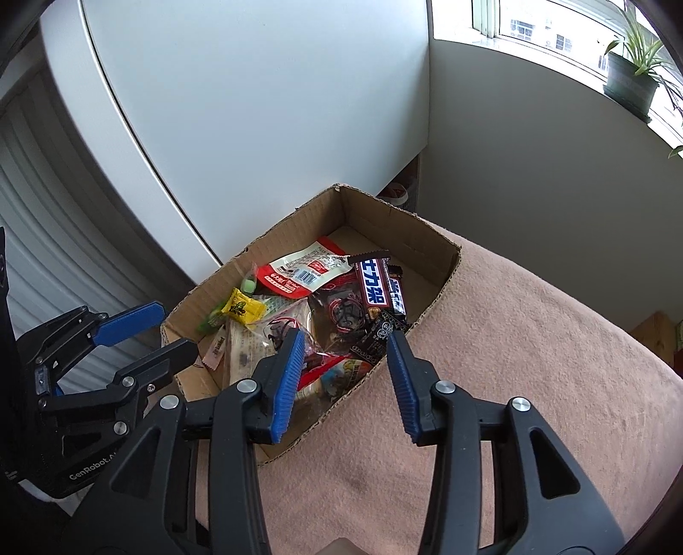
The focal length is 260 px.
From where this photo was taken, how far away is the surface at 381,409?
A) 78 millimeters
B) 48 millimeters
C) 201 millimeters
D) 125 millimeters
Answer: C
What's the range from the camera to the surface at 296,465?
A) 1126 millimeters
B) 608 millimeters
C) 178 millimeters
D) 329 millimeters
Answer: C
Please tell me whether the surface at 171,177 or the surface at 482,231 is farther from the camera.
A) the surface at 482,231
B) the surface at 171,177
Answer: A
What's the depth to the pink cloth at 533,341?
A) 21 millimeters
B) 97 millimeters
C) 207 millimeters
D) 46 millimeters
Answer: C
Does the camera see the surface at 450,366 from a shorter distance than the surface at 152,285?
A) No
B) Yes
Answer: B
